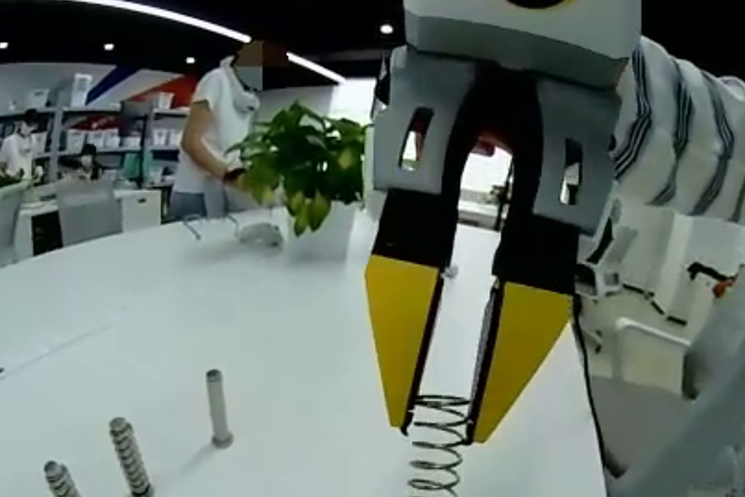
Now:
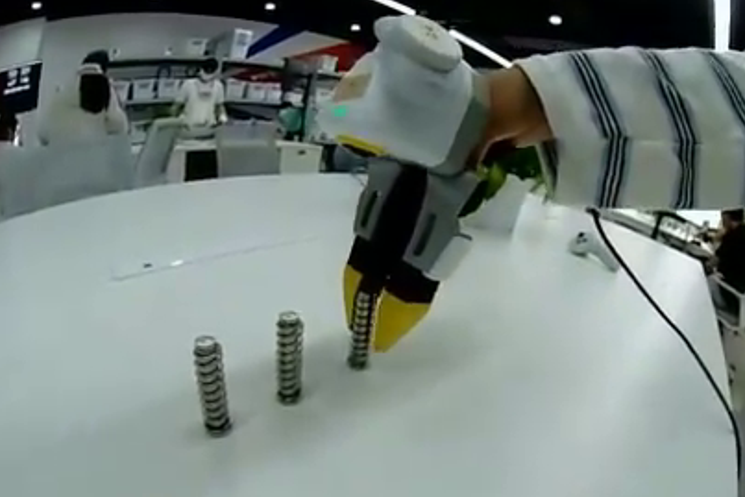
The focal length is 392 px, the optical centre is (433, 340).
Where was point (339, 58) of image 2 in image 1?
[174, 94]
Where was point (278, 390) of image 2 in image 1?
[131, 491]
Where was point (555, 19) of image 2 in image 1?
[386, 28]
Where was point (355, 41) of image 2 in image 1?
[190, 74]
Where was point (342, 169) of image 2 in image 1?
[177, 216]
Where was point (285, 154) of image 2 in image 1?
[126, 205]
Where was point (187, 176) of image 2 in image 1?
[34, 246]
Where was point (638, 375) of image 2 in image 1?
hidden
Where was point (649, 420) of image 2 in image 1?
[498, 432]
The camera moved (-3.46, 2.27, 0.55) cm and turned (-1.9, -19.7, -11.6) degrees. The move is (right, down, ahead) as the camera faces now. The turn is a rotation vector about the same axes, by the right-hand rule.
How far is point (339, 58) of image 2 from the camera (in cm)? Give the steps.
Match in image 1: (174, 94)
Lens distortion: too large to triangulate
Depth by eye ≈ 502.2 cm
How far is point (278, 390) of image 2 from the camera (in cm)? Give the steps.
Match in image 1: (131, 491)
Lens distortion: too large to triangulate
Depth by eye ≈ 22.5 cm
